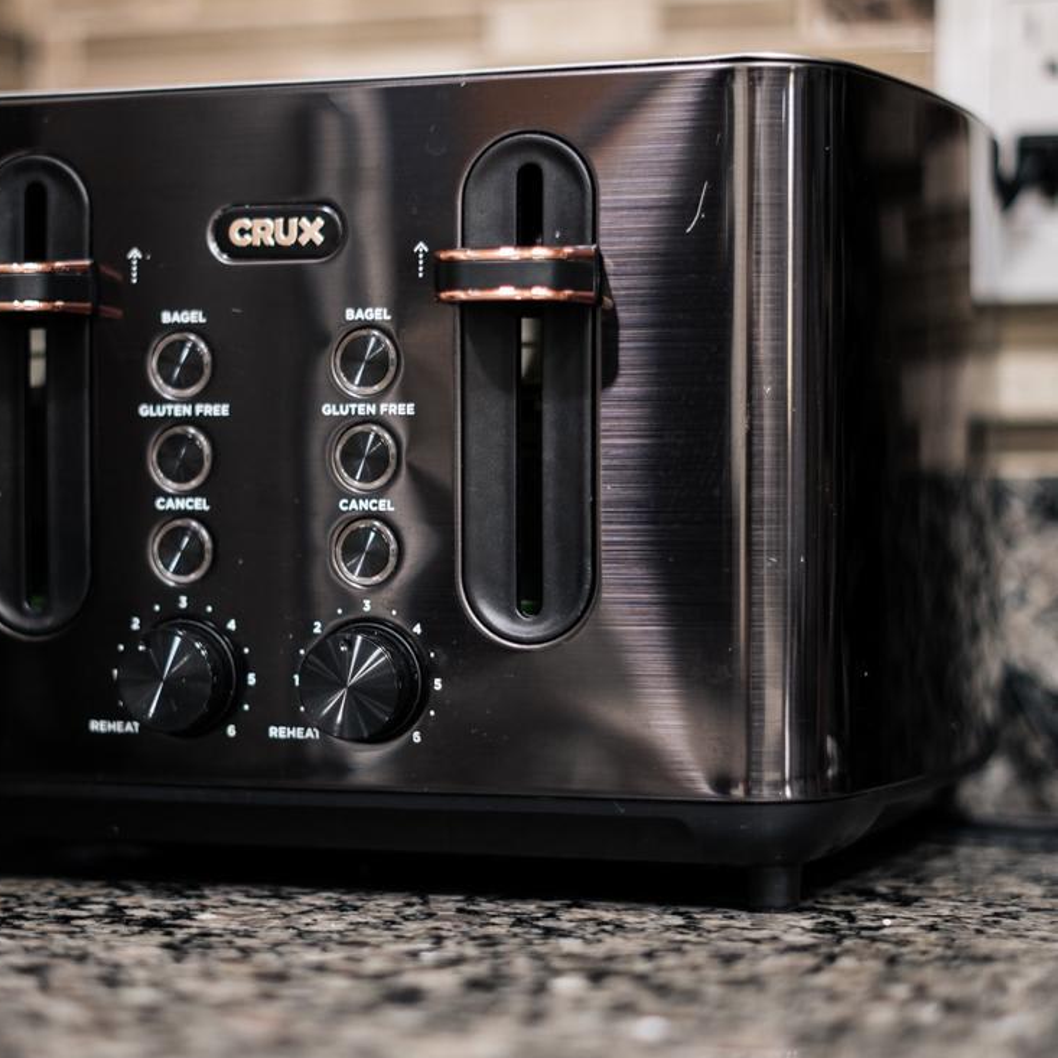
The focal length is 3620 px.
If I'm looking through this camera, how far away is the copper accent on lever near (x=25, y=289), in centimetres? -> 98.7
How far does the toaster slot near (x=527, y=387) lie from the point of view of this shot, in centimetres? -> 96.1
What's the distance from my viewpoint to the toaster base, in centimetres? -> 96.6
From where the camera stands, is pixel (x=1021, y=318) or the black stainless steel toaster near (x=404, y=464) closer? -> black stainless steel toaster near (x=404, y=464)
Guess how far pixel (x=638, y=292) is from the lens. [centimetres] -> 94.5
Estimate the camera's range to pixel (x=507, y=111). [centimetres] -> 95.5
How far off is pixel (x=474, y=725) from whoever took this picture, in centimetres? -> 95.1
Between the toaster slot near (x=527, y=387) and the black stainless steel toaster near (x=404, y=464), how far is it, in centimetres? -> 3.9
